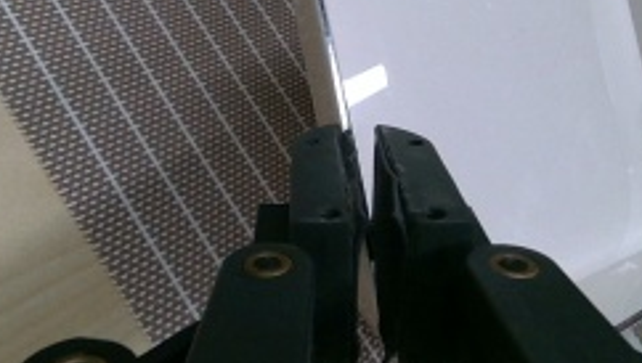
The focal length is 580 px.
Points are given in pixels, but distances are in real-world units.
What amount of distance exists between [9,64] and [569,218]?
0.168m

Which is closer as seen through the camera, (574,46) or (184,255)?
(184,255)

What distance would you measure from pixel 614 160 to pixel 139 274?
0.161 metres

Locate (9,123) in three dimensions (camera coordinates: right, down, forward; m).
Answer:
(-0.074, -0.014, 0.134)

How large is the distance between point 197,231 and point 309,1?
7.0cm

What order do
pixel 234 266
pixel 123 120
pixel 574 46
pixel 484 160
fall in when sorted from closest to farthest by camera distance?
1. pixel 234 266
2. pixel 123 120
3. pixel 484 160
4. pixel 574 46

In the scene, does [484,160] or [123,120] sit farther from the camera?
[484,160]

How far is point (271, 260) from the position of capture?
0.070 metres

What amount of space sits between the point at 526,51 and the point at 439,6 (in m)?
0.037

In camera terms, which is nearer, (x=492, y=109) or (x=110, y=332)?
(x=110, y=332)

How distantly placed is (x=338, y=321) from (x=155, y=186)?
8.6 centimetres

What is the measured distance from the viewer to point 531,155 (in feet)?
0.591

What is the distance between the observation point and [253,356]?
0.055 m

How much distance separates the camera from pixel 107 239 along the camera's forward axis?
0.136 meters

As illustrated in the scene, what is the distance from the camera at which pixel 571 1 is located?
0.648ft

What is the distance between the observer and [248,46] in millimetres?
183

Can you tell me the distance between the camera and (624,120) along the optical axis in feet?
0.673

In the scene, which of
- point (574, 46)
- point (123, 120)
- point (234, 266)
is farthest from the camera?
point (574, 46)

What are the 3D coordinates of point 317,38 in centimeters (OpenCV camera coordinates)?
(-0.1, -2.7, 10.8)

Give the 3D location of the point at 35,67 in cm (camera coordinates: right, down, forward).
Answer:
(-7.2, -2.9, 14.2)

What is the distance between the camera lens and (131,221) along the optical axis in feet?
0.462

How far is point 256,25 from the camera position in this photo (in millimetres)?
189

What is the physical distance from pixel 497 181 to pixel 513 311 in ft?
0.380
